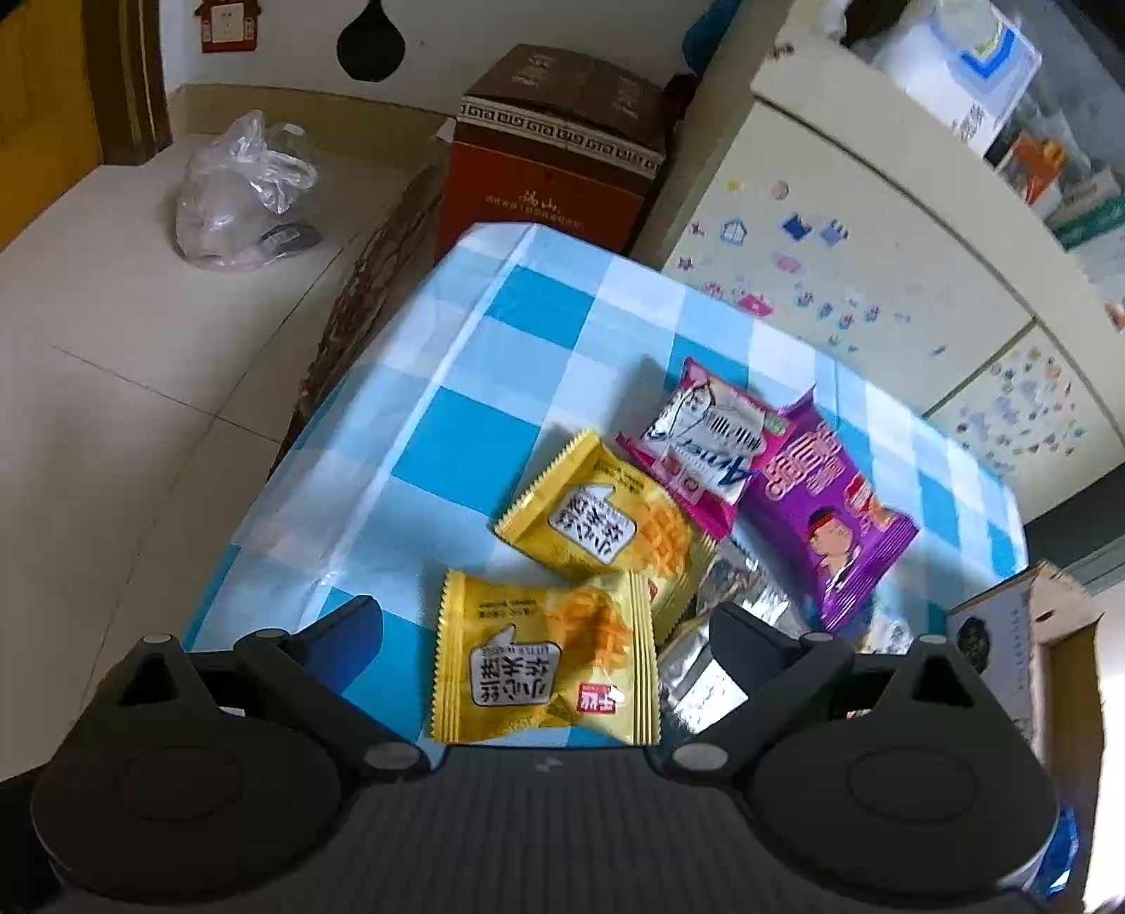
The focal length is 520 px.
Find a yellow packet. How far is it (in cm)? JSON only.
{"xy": [595, 515], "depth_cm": 22.4}
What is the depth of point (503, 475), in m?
0.236
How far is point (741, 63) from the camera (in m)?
0.254
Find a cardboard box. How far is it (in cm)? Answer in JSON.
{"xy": [560, 134], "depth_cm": 41.7}
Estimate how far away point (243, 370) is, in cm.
52.2
